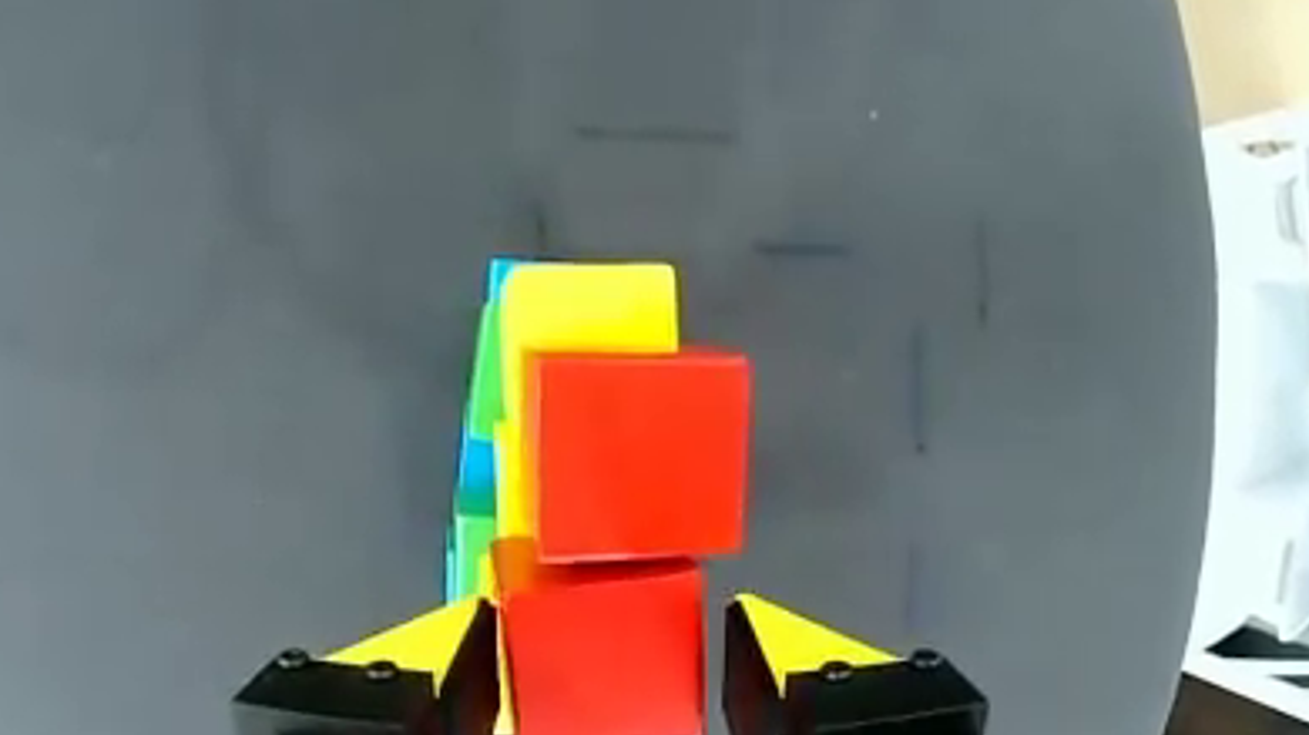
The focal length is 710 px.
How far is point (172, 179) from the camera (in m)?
0.184
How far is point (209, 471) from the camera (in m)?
0.189
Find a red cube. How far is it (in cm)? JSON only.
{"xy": [632, 437], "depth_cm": 9.6}
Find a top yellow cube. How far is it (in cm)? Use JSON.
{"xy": [558, 303], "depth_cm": 12.3}
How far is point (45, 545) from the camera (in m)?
0.174
